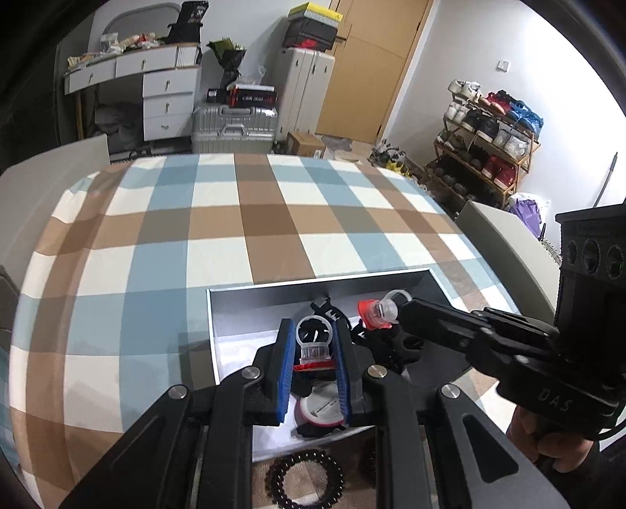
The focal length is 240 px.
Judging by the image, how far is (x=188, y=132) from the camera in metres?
1.19

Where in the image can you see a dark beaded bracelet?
[305, 480]

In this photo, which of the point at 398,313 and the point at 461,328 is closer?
the point at 461,328

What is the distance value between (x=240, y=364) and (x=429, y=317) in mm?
132

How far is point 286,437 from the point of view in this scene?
13.5cm

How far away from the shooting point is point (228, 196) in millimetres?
299

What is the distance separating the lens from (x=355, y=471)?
125mm

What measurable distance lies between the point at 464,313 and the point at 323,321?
85mm

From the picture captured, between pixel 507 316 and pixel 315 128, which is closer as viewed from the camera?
pixel 507 316

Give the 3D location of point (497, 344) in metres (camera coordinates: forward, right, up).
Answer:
(0.084, 0.086, -0.036)

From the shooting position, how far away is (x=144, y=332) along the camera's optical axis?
0.16 meters

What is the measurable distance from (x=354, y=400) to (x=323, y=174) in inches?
15.92

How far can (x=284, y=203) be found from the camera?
31.8 cm

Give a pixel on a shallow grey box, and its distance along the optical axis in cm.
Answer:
[250, 313], 15.7 cm

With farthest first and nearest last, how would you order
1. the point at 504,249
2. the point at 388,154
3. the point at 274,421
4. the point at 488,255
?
the point at 388,154
the point at 488,255
the point at 504,249
the point at 274,421

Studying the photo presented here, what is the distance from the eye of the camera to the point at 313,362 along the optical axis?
122 millimetres

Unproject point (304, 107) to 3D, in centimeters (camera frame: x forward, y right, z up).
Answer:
(128.3, -5.7, 101.9)

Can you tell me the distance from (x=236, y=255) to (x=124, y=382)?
16.3 centimetres

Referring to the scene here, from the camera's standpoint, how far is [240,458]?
1.72 inches
